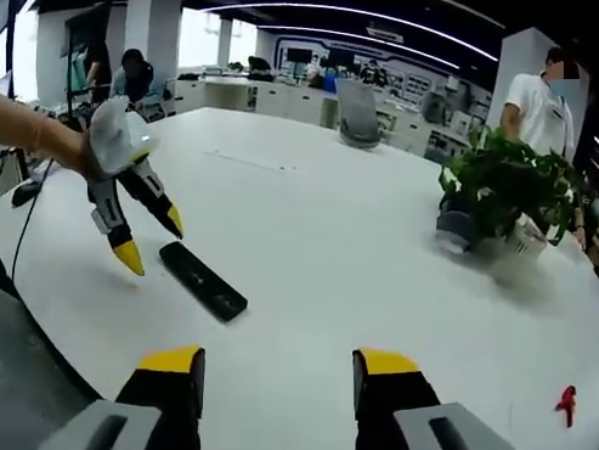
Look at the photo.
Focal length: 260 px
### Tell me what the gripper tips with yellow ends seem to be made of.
Plastic or rubber

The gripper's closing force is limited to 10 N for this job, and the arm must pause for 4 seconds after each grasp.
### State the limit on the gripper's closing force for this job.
10 N

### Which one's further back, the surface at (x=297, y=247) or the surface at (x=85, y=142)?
surface at (x=297, y=247)

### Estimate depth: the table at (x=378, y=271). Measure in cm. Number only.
38.7

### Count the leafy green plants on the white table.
One plant

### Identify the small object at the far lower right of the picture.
It is a small red object with a narrow, branching shape, lying on the white surface.

